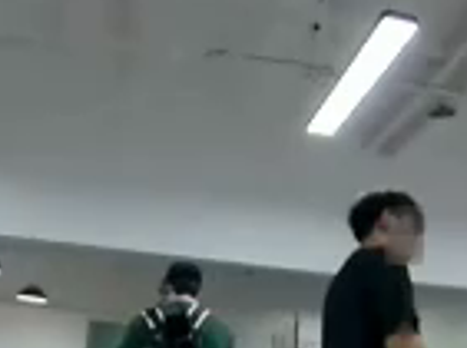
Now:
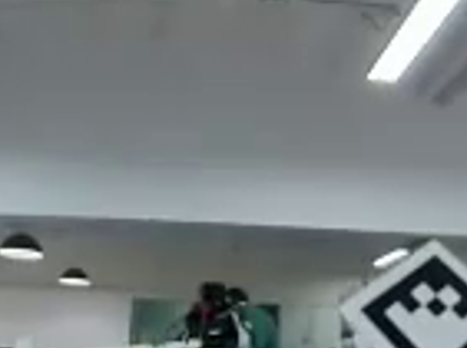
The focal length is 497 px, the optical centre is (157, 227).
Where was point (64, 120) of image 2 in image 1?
[27, 147]
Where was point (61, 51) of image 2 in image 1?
[29, 80]
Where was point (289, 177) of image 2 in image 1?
[234, 216]
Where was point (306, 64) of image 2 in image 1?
[259, 110]
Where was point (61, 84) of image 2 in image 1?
[27, 112]
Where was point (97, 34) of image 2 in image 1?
[64, 68]
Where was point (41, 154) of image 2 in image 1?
[2, 177]
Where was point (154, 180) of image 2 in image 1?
[106, 210]
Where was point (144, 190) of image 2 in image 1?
[96, 219]
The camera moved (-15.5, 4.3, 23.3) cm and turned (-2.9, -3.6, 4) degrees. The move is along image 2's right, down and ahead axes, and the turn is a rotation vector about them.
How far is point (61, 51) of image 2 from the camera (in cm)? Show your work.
Match in image 1: (29, 80)
Lens distortion: too large to triangulate
Estimated depth: about 411.2 cm
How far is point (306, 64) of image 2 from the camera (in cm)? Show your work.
Match in image 1: (259, 110)
Lens distortion: too large to triangulate
Estimated depth: about 409.1 cm
